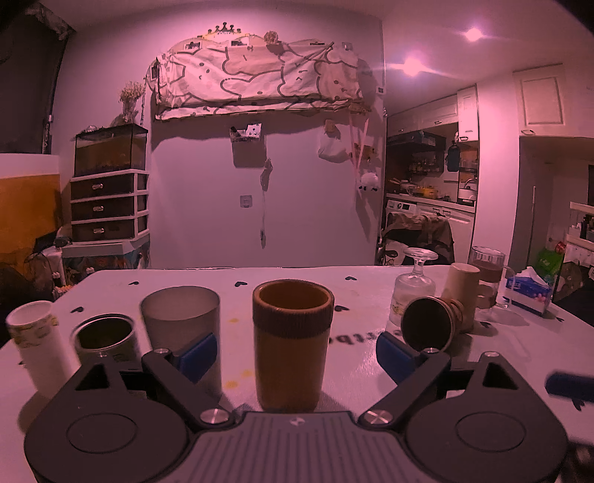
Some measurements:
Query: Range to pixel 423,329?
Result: 37cm
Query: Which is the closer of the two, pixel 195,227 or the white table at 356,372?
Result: the white table at 356,372
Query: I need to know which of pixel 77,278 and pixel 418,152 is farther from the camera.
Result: pixel 418,152
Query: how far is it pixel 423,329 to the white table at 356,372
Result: 13cm
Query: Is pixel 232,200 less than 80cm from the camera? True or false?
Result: false
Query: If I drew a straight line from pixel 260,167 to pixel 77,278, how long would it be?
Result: 95cm
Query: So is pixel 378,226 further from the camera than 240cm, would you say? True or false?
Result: false
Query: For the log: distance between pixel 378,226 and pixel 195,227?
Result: 90cm
